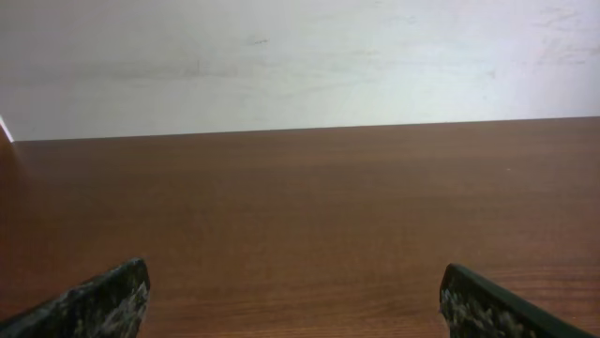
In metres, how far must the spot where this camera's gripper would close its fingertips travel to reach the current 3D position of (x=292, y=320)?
0.196

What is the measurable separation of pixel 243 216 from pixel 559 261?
13.84 inches

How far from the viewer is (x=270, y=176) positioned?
1.550 feet

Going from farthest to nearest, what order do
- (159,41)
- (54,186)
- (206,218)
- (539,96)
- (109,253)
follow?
1. (539,96)
2. (159,41)
3. (54,186)
4. (206,218)
5. (109,253)

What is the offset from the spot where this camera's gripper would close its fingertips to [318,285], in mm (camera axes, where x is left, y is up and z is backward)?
(-18, -79, -200)

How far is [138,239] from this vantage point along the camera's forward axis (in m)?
0.357

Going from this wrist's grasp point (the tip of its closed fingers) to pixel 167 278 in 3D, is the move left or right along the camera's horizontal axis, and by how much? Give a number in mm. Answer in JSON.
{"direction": "left", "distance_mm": 134}

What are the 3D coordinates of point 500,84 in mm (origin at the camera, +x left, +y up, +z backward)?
(-396, 167, -598)

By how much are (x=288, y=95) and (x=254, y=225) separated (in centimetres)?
30.7

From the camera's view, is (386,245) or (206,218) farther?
(206,218)

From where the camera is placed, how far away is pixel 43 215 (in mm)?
403

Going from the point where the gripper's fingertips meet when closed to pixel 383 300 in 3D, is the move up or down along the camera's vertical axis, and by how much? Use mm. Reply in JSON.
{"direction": "down", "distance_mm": 87}

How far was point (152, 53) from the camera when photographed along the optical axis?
545 millimetres

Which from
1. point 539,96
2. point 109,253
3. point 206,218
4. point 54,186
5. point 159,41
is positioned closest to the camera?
point 109,253

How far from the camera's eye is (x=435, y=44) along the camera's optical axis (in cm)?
55.6

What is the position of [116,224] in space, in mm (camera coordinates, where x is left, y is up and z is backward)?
(232, -70, -382)

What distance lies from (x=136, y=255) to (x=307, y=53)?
1.396 ft

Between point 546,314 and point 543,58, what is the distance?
699 millimetres

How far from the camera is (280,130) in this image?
628 millimetres

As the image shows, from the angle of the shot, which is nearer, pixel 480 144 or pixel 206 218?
pixel 206 218

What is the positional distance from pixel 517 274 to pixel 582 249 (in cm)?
9.4

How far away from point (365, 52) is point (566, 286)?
44.6 centimetres

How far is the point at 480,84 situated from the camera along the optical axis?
1.954 feet

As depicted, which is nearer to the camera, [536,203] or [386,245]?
[386,245]

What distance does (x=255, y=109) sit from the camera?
0.605 meters

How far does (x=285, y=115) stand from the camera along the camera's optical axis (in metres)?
0.615

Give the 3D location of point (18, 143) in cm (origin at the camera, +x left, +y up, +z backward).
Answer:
(57.0, 5.3, -60.9)
